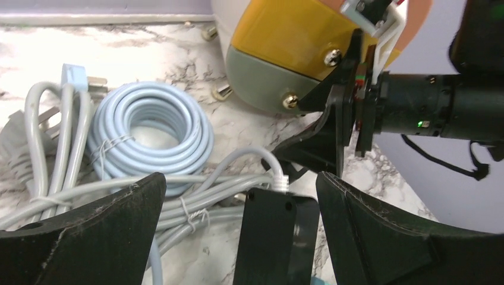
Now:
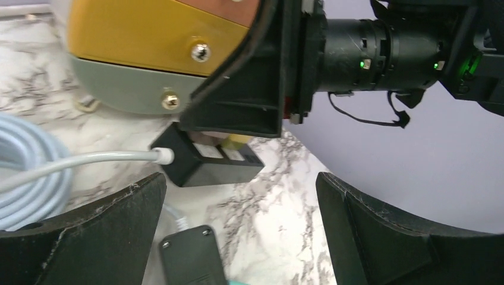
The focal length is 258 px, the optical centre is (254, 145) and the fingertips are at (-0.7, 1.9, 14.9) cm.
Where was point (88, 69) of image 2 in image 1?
[240, 61]
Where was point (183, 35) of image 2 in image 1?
[323, 40]
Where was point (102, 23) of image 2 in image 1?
[265, 22]
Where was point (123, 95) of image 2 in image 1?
[255, 89]
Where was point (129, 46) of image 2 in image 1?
[277, 45]
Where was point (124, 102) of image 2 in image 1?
[253, 95]
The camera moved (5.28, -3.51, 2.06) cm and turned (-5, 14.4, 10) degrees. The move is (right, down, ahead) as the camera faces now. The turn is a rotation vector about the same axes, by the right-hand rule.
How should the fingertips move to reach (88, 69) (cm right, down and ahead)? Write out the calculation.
Match in image 1: (240, 61)
Lens distortion: small
With the camera's turn undone = (240, 61) rotated by (5, -14.4, -10) degrees = (153, 40)
Disparity in x = 153 - 88 = 65 px
Pixels from centre = 153 - 254 = -101 px
Depth = (focal length * move right - pixels from centre * move ahead) / disparity = (258 * 5.28 - (-101) * 2.06) / 65 = (1362.24 - (-208.06)) / 65 = 1570.3 / 65 = 24.2 cm
Right of the camera = (x - centre x) * depth / focal length = (88 - 254) * 24.2 / 258 = -15.6 cm
Down from the camera = (y - centre y) * depth / focal length = (69 - 145) * 24.2 / 258 = -7.1 cm
Offset = (right, down, depth) - fingertips = (-15.6, -7.1, 24.2) - (-0.7, 1.9, 14.9) = (-14.9, -9.0, 9.3) cm
Between the fingers? no
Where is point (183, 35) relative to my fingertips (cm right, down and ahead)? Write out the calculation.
Match in image 1: (323, 40)
Lens distortion: small
With the camera's turn undone = (323, 40) rotated by (5, -14.4, -10) degrees = (237, 11)
Disparity in x = 237 - 183 = 54 px
Pixels from centre = 237 - 254 = -17 px
Depth = (focal length * move right - pixels from centre * move ahead) / disparity = (258 * 5.28 - (-17) * 2.06) / 54 = (1362.24 - (-35.02)) / 54 = 1397.26 / 54 = 25.9 cm
Right of the camera = (x - centre x) * depth / focal length = (183 - 254) * 25.9 / 258 = -7.1 cm
Down from the camera = (y - centre y) * depth / focal length = (35 - 145) * 25.9 / 258 = -11.0 cm
Offset = (right, down, depth) - fingertips = (-7.1, -11.0, 25.9) - (-0.7, 1.9, 14.9) = (-6.4, -12.9, 11.0) cm
Between the fingers? no
